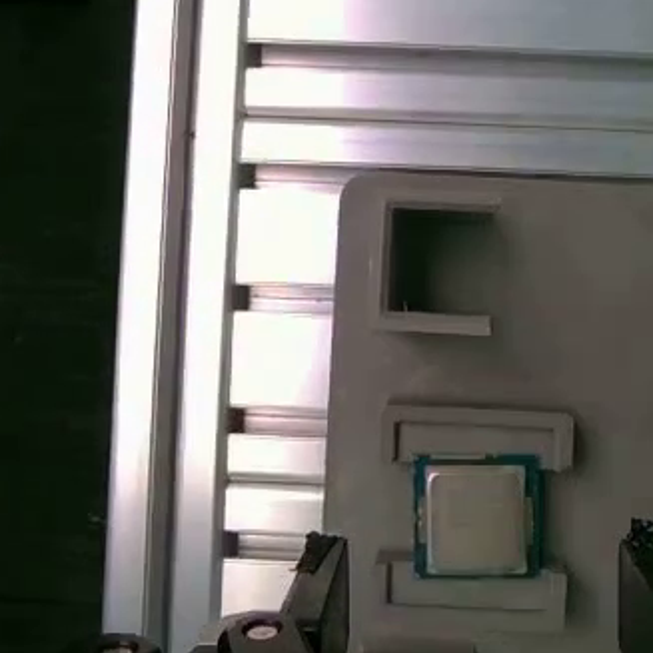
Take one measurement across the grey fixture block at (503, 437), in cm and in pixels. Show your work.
Real size ≈ 5.7 cm
Edges: (382, 430), (571, 441)
Size in the image = √((571 − 382)² + (441 − 430)²) = 189 px
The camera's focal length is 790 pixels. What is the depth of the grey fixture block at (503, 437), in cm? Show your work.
Depth = focal length × real size / size in the image = 790 × 5.7 / 189 = 23.8 cm
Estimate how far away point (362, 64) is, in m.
0.263
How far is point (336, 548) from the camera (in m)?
0.141
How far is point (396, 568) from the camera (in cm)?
23.8
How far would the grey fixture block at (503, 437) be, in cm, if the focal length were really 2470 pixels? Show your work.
Depth = focal length × real size / size in the image = 2470 × 5.7 / 189 = 74.5 cm
